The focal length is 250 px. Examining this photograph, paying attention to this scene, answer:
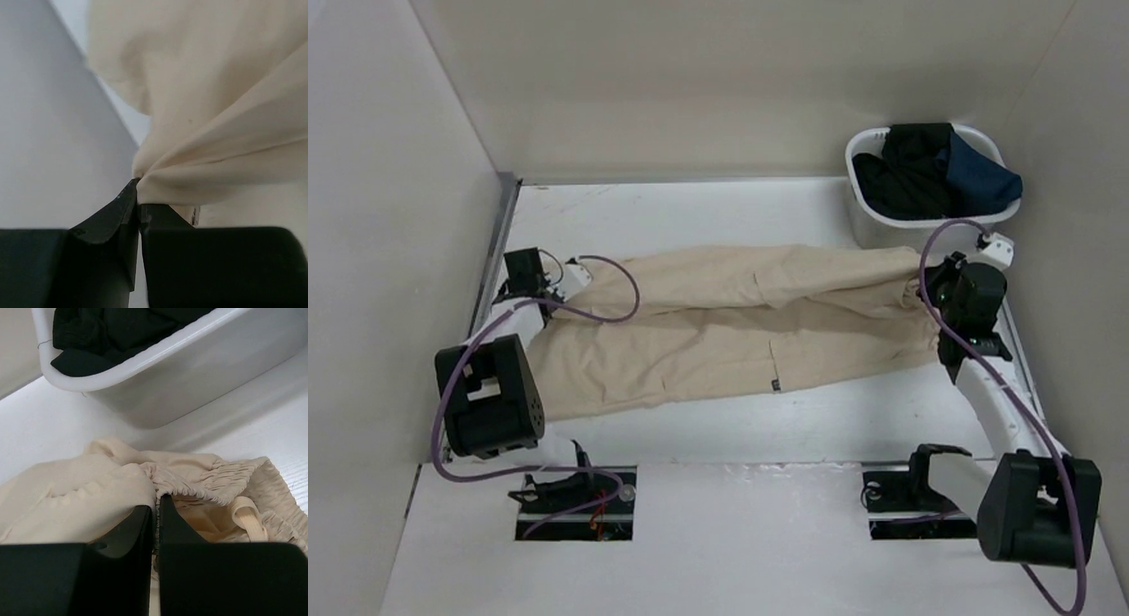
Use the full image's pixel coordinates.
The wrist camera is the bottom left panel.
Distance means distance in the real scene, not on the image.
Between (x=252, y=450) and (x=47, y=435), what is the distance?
0.337 m

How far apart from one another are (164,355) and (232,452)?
14.9 centimetres

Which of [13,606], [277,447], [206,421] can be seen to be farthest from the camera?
[206,421]

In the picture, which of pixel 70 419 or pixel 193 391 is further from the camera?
pixel 70 419

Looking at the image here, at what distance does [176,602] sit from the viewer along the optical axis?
31 mm

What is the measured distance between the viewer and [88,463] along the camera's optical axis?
186mm

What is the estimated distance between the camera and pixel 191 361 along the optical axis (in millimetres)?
251

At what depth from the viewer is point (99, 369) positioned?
0.842 feet

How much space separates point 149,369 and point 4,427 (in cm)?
38.8

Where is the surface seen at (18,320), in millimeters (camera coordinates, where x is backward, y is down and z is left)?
(-447, -241, 230)

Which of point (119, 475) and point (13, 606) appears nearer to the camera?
point (13, 606)

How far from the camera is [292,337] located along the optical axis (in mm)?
285

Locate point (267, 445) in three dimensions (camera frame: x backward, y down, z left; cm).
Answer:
(-29.7, -1.9, -13.4)

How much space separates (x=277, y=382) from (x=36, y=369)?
0.456 metres

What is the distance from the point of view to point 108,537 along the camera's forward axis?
8.7cm

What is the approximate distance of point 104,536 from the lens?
8.9 centimetres

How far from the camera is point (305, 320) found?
26.6 centimetres
